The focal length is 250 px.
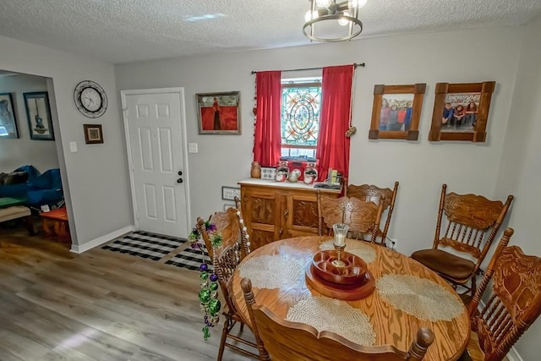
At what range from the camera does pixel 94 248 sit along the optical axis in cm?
331

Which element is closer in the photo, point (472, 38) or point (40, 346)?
point (40, 346)

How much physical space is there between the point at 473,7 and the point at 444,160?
4.04 ft

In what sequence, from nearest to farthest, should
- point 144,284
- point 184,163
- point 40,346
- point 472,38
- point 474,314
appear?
point 474,314 → point 40,346 → point 472,38 → point 144,284 → point 184,163

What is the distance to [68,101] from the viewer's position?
2.99m

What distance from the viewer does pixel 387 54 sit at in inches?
94.5

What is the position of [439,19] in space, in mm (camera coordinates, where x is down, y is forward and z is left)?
(-1289, 1972, -1353)

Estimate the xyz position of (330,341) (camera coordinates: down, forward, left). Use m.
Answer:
(0.44, 0.67, -0.16)

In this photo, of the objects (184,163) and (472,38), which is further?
(184,163)

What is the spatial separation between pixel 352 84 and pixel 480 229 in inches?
69.5

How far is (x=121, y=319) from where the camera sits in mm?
2084

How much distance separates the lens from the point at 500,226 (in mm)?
2070

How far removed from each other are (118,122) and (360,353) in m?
4.08

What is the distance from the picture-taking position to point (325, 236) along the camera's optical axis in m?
2.08

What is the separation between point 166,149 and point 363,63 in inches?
106

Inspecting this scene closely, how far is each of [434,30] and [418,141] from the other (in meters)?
0.98

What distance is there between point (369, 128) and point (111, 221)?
3.71 metres

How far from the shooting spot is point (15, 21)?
6.88 ft

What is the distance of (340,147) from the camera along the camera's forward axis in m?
2.64

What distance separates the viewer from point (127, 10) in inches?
74.4

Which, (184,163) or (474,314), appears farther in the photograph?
(184,163)

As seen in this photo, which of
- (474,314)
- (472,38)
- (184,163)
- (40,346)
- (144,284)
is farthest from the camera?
(184,163)

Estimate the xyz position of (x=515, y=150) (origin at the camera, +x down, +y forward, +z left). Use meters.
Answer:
(-0.24, 2.03, -2.01)
